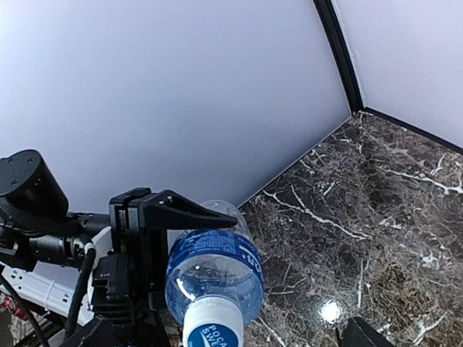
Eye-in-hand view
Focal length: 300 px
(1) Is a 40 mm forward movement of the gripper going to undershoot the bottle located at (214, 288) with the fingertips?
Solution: Yes
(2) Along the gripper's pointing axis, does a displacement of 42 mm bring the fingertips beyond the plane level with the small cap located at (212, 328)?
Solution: Yes
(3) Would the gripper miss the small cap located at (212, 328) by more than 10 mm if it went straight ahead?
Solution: Yes
